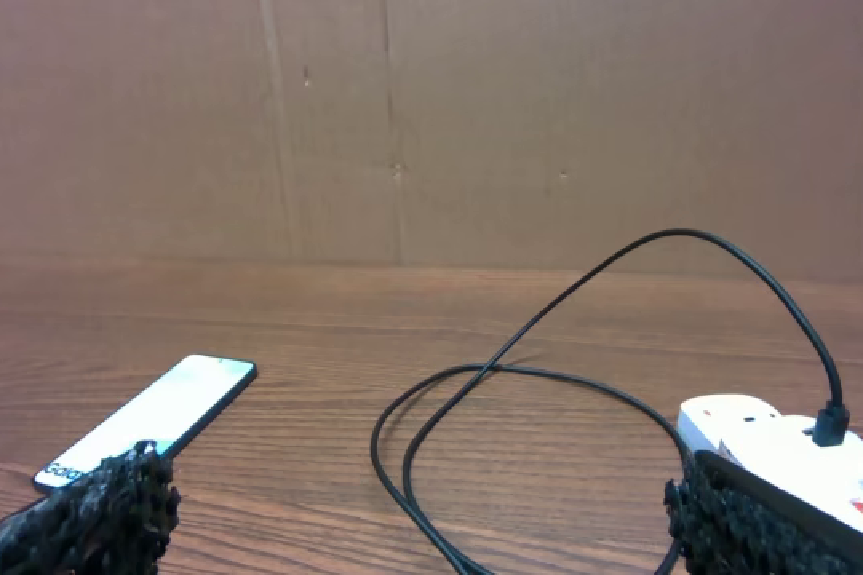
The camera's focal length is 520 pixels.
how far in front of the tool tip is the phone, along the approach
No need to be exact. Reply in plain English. The phone is 244 mm ahead.
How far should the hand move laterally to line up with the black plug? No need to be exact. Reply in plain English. Close to 204 mm right.
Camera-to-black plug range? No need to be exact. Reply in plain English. 262 mm from the camera.
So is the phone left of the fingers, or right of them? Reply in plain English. The phone? left.
